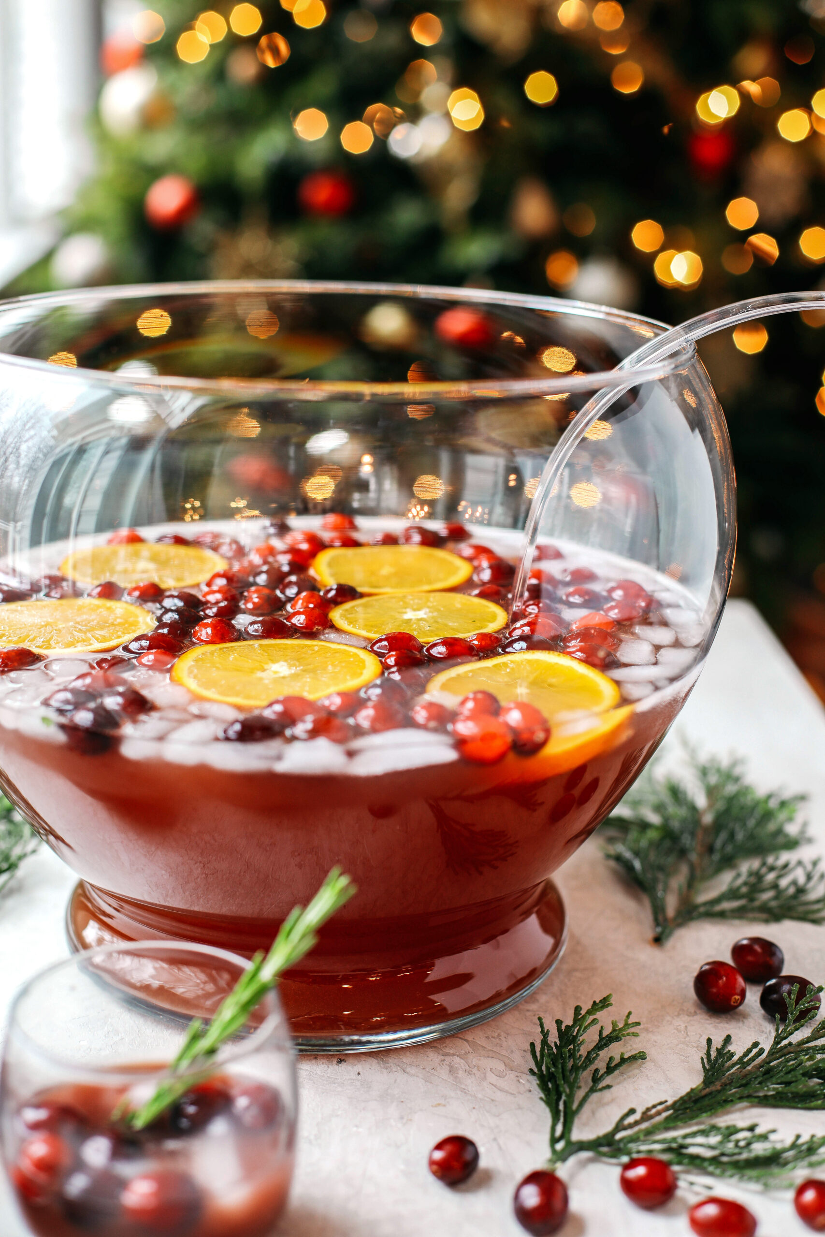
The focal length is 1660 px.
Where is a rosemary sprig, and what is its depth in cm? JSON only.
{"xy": [245, 996], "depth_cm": 47.9}
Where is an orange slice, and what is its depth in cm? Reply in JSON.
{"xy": [273, 669], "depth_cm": 56.8}
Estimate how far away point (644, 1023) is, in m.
0.61
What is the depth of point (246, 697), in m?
0.54
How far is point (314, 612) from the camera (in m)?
0.62
